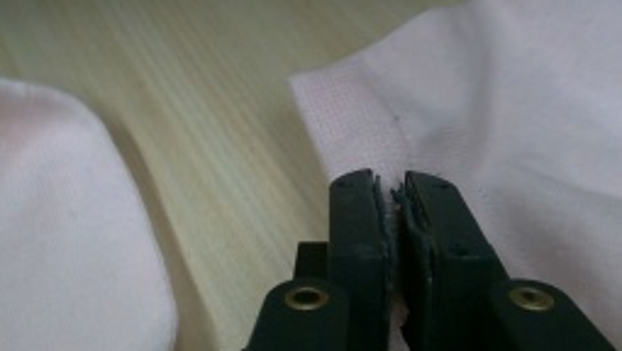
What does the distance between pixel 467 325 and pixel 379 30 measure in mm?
97

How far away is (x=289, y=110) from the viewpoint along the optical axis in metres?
0.14

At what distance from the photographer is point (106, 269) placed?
125 millimetres

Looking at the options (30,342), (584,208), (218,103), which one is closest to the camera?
(584,208)

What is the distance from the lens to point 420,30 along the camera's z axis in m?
0.14

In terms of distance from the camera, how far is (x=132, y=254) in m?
0.13

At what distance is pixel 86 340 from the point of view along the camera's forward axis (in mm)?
118

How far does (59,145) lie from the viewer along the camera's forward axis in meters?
0.14

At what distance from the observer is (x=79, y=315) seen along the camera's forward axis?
12.0cm

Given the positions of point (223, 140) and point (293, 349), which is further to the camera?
point (223, 140)

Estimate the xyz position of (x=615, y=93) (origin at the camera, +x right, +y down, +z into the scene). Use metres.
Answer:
(0.071, -0.019, 0.119)

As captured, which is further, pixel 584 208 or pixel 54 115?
pixel 54 115

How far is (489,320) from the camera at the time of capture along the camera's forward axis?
68 mm

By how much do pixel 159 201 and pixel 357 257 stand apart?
0.236 ft

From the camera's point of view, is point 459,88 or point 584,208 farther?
point 459,88

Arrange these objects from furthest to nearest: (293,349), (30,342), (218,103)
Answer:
1. (218,103)
2. (30,342)
3. (293,349)

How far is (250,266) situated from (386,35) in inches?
2.90

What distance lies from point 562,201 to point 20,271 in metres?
0.12

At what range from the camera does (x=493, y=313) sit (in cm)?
6.6

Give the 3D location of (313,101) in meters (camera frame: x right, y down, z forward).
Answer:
(0.001, -0.017, 0.121)

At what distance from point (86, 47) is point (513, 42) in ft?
0.39

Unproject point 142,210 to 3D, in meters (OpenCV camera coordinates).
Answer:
(-0.040, 0.009, 0.131)

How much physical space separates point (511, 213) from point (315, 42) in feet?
0.24
